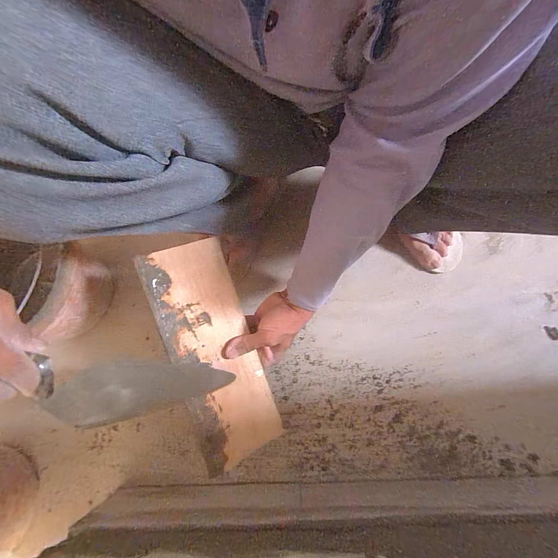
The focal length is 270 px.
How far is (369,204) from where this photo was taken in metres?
0.281

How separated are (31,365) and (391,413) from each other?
1.510 ft

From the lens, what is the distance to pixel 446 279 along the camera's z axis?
479 mm

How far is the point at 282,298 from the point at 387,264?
9.24 inches

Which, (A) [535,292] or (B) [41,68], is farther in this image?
(A) [535,292]

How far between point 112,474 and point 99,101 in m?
0.501

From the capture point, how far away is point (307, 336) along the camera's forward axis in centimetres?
46.5

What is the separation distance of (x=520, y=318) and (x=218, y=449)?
53.1 centimetres

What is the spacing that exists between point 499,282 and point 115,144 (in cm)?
58.7

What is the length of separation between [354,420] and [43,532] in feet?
1.552

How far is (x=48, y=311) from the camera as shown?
32.3cm

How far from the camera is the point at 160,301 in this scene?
0.321 m

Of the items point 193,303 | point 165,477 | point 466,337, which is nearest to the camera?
point 193,303

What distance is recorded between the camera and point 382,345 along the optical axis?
18.18 inches

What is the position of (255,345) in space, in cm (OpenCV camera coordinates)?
(-2.9, 8.4, 34.6)

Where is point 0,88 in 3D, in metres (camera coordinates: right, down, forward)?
(-0.113, -0.077, 0.114)

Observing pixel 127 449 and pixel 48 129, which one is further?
pixel 127 449

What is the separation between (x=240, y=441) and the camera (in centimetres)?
35.2

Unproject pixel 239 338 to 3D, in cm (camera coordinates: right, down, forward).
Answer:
(-5.0, 7.6, 34.7)

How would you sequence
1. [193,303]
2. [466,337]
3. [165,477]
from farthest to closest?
[466,337], [165,477], [193,303]

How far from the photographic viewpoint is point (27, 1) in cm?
12.3

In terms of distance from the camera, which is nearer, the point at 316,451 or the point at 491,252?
the point at 316,451

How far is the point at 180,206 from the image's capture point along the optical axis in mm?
236
